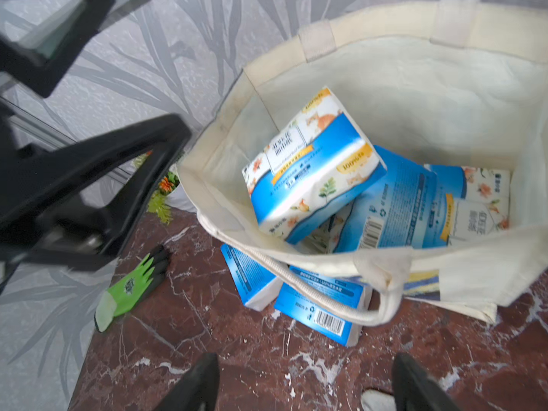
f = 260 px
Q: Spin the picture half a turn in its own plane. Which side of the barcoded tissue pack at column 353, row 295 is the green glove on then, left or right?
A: right
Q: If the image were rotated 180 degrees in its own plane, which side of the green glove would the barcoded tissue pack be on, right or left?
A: left
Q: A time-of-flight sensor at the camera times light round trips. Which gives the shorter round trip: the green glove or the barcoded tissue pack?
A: the barcoded tissue pack
